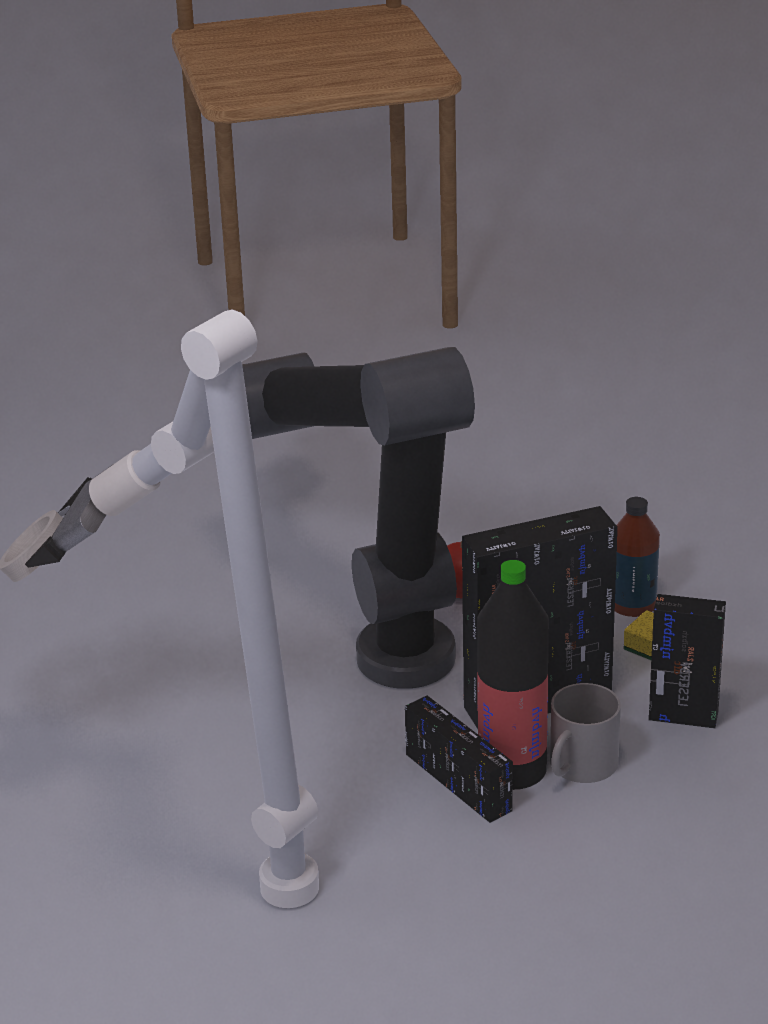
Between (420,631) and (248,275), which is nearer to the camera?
(420,631)

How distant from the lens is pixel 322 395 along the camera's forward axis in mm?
2759

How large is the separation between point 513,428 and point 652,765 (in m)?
0.880

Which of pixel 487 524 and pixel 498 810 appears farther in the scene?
pixel 487 524

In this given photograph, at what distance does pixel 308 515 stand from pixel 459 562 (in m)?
0.339

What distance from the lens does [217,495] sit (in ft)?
10.915

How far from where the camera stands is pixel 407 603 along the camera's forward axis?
2.830 metres

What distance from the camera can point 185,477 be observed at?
3.375 m

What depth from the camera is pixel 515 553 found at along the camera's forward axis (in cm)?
268.0

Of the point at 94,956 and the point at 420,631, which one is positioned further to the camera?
the point at 420,631

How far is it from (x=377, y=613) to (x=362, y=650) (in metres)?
0.104

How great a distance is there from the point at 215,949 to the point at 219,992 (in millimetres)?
70

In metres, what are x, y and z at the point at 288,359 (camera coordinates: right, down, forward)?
(-0.131, -0.209, 2.927)

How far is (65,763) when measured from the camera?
2.776 meters

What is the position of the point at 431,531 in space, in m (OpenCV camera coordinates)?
(0.062, 0.025, 2.776)

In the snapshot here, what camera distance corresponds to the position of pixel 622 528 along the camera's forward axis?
9.724 feet

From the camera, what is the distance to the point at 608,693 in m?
2.724
